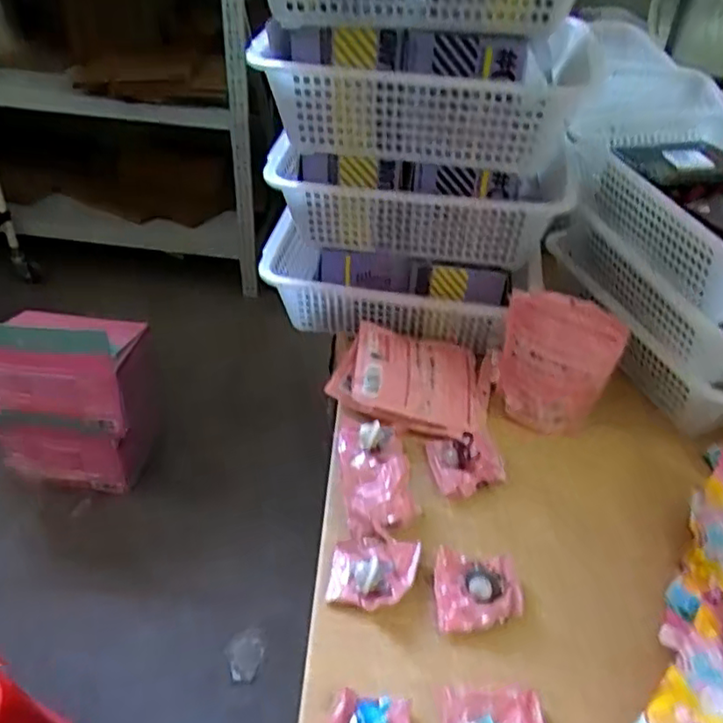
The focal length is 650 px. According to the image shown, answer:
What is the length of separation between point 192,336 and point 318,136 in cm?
125.1

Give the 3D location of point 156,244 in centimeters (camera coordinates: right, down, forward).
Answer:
(-66.6, -38.1, 210.5)

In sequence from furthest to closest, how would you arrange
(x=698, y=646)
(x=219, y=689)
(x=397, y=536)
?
(x=219, y=689), (x=397, y=536), (x=698, y=646)

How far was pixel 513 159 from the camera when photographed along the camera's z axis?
0.68 metres

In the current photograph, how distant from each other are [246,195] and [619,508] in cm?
179.1

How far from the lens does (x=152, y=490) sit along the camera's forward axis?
4.953ft

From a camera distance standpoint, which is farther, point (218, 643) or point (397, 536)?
point (218, 643)

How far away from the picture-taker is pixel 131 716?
3.947 ft

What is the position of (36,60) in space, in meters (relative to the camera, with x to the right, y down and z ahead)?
(-1.110, -1.026, 2.212)

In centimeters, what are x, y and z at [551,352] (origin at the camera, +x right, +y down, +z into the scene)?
(21.0, -1.0, 71.5)

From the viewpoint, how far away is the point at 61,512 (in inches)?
58.29

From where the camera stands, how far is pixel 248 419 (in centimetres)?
197.1

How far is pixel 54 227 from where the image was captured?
6.861ft

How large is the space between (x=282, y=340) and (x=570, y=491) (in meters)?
1.25

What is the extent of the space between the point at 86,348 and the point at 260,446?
79.5cm

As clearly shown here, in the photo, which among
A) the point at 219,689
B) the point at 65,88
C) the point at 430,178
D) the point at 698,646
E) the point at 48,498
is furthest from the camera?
the point at 65,88

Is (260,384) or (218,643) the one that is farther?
(260,384)

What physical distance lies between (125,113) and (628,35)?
1307 millimetres

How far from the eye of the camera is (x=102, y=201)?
2.30 meters

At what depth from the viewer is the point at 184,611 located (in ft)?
4.41

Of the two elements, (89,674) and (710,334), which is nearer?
(710,334)

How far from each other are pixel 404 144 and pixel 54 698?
1.19m

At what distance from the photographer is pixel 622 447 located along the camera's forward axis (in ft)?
2.43
